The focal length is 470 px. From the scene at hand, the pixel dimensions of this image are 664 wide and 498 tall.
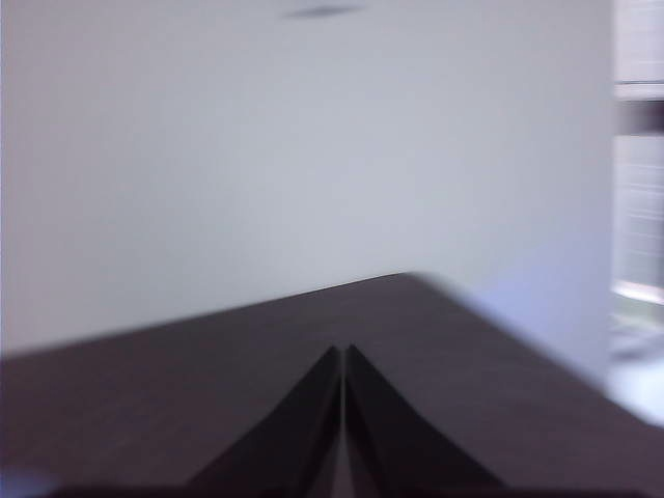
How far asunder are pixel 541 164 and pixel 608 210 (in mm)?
275

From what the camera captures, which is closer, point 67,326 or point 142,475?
point 142,475

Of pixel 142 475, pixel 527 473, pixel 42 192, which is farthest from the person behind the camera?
pixel 42 192

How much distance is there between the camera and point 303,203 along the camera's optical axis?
817mm

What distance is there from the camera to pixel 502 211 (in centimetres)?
100.0

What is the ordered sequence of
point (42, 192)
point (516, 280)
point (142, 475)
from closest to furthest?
point (142, 475), point (42, 192), point (516, 280)

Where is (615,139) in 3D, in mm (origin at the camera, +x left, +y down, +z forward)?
(-632, -249, 1085)

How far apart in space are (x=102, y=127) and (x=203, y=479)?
71.3 cm

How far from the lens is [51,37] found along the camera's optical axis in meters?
0.617

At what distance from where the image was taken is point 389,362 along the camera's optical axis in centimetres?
65.1

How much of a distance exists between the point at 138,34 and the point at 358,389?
0.705 metres

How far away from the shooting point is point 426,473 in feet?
0.223

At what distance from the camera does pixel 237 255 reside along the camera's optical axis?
2.632 ft

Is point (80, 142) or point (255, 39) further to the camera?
point (255, 39)

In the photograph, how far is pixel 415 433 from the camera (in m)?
0.079

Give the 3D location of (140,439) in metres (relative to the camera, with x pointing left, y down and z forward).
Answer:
(0.230, 0.220, 0.541)

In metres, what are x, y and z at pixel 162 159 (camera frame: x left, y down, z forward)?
(0.270, -0.134, 0.713)

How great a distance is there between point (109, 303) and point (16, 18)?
1.359 feet

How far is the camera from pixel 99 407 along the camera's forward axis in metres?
0.601

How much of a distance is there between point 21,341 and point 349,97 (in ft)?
2.105

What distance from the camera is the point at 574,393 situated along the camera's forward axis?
565 mm

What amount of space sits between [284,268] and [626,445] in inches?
22.00
